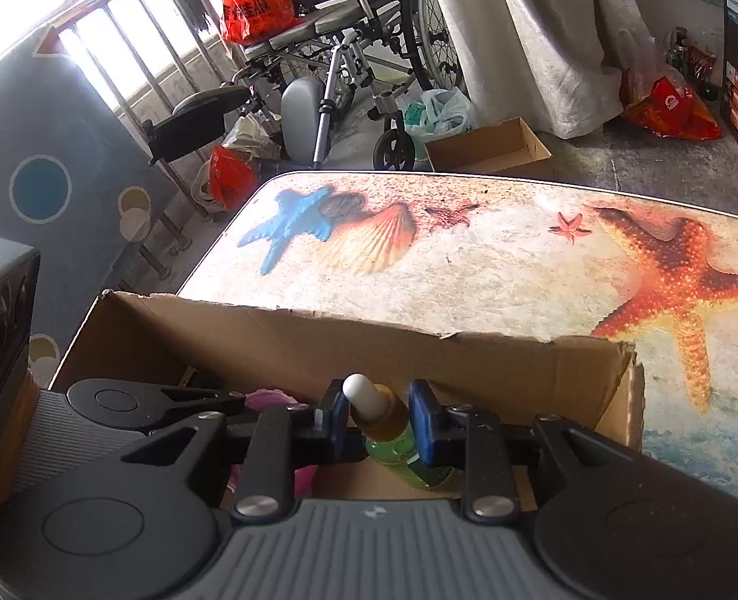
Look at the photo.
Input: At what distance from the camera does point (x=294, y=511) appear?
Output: 5.9 cm
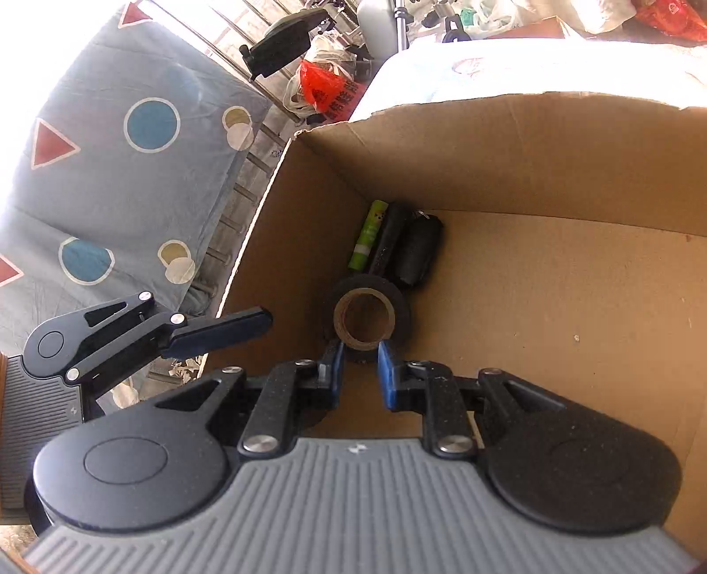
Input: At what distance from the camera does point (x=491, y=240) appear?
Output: 25.2 cm
